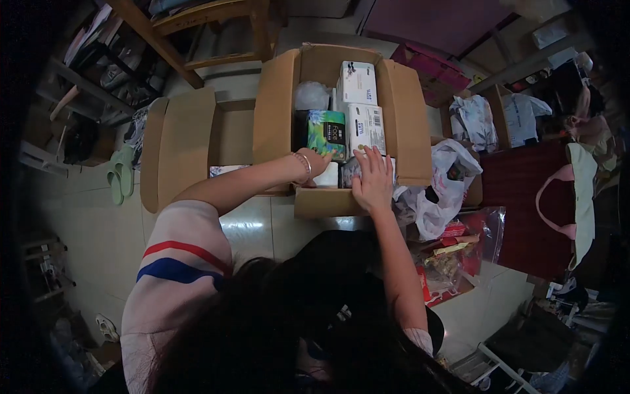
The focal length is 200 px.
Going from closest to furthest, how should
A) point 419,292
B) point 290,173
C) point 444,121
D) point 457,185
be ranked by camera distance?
point 419,292, point 290,173, point 457,185, point 444,121

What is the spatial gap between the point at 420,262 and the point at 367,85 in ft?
1.804

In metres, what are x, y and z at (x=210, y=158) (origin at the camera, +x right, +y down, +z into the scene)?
(-0.335, -0.122, 0.578)

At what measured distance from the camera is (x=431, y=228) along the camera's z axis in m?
0.421

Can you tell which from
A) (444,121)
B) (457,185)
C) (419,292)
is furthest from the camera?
(444,121)

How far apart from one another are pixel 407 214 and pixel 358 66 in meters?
0.420

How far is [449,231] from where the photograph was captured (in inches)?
18.61

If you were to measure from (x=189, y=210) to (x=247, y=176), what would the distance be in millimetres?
111

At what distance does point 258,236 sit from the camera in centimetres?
66.5

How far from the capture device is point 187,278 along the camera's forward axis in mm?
162

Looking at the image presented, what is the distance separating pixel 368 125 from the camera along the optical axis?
454mm

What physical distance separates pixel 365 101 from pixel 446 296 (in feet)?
1.973

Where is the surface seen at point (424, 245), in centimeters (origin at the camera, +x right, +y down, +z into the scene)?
(32.3, 14.5, 52.9)

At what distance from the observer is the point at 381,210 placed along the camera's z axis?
38.6 centimetres

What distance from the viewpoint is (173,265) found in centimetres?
15.1

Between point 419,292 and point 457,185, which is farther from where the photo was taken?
point 457,185

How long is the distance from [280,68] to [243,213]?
46.2cm

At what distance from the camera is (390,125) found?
44.4cm

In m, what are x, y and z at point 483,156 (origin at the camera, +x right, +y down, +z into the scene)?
(0.561, -0.139, 0.493)

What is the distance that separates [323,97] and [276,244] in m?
0.497

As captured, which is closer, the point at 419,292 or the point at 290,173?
the point at 419,292

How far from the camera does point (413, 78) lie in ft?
1.430
